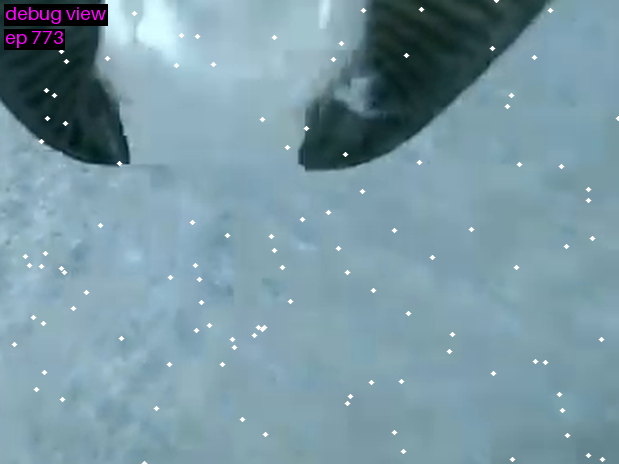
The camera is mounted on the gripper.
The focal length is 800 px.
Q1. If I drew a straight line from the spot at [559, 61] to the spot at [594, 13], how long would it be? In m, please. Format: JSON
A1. {"answer_m": 0.019}

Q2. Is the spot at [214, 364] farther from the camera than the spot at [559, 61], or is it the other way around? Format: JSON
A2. {"answer": "spot at [559, 61]"}

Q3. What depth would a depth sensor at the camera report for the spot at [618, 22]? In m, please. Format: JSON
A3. {"answer_m": 0.243}

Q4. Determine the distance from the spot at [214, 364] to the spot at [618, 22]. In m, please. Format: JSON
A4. {"answer_m": 0.146}

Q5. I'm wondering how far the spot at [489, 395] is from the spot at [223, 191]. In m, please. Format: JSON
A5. {"answer_m": 0.084}

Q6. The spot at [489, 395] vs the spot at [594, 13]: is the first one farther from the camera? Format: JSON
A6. {"answer": false}

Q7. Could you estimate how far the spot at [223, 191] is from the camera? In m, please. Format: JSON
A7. {"answer_m": 0.212}

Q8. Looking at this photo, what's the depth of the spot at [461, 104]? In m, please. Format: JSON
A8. {"answer_m": 0.229}

